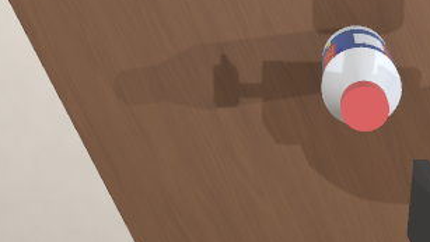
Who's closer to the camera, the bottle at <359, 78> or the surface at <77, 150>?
That's the bottle at <359, 78>.
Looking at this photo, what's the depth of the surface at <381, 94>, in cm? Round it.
34 cm from the camera.
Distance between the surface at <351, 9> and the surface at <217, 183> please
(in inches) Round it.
I'd say 8 in.
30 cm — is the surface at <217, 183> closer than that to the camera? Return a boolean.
false
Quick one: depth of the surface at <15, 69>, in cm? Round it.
The camera is 126 cm from the surface at <15, 69>.
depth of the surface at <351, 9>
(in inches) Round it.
Roughly 18 in from the viewpoint.
